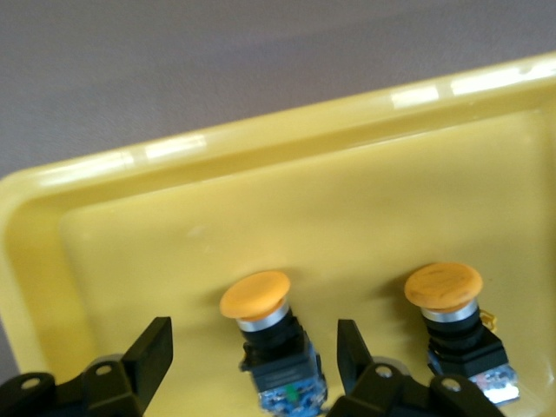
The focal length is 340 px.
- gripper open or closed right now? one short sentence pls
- The gripper is open.
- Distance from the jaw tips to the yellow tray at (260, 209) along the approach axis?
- 3.5cm
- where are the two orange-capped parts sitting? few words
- in the yellow tray
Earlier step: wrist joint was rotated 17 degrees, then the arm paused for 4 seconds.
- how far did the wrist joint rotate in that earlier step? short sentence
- The wrist joint rotated 17 degrees.
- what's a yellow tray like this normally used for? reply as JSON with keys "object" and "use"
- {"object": "yellow tray", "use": "holding and carrying small items or parts"}
